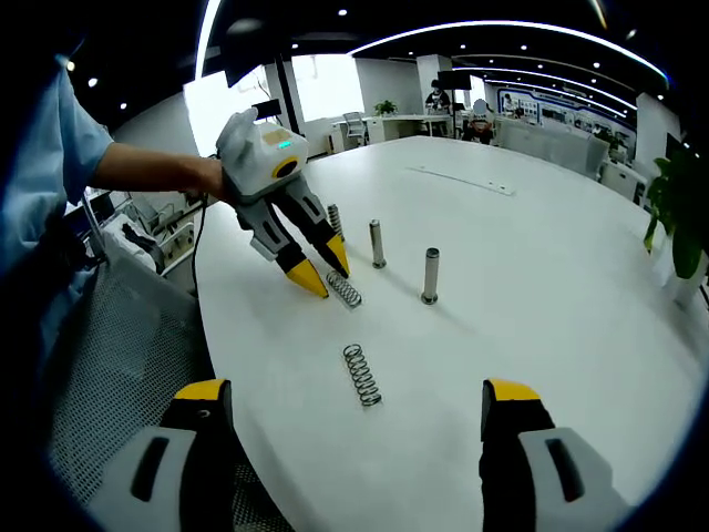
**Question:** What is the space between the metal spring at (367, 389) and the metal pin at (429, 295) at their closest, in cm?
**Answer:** 7.8 cm

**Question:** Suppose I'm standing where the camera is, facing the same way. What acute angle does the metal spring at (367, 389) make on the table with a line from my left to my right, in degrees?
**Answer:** 72 degrees

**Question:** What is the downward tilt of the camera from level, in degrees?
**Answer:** 38 degrees

